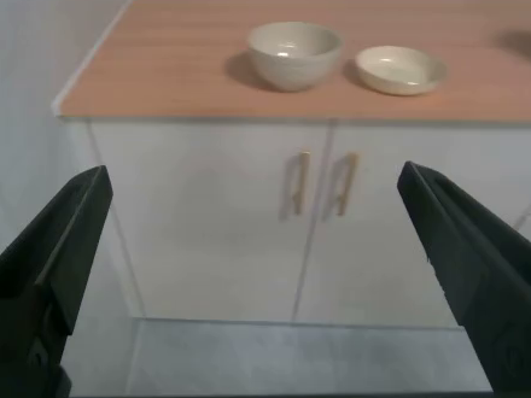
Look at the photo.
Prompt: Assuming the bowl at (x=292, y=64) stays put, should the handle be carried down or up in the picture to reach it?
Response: up

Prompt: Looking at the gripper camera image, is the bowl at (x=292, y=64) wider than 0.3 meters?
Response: no

